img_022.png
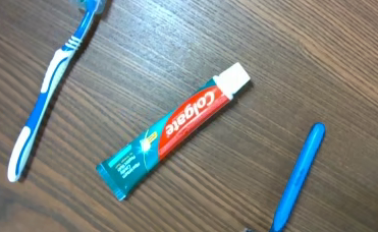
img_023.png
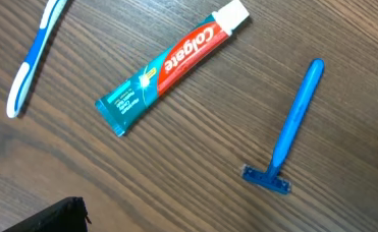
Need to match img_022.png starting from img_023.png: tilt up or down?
Up
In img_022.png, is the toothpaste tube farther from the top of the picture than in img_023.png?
Yes
